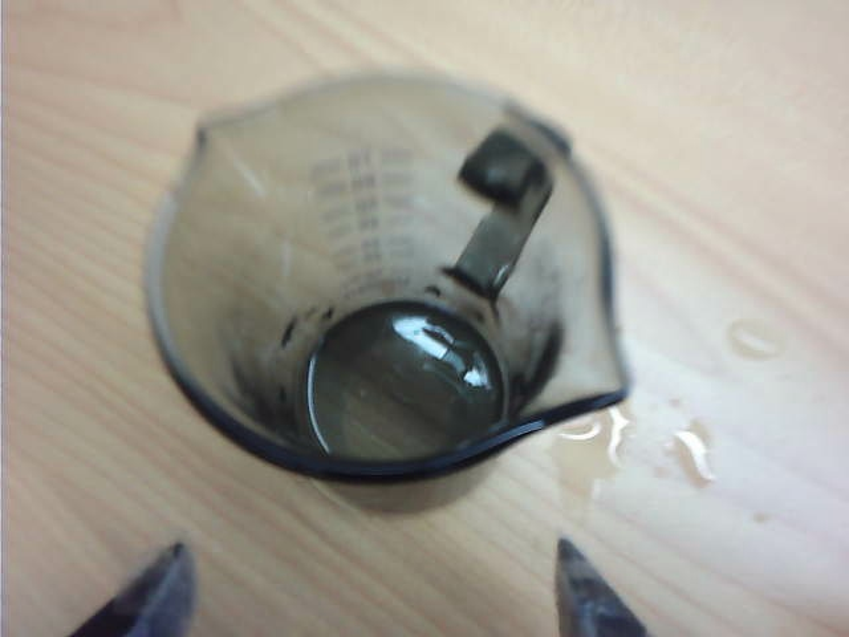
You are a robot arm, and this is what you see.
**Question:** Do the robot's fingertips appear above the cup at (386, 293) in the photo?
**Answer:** no

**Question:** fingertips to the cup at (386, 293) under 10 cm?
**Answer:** yes

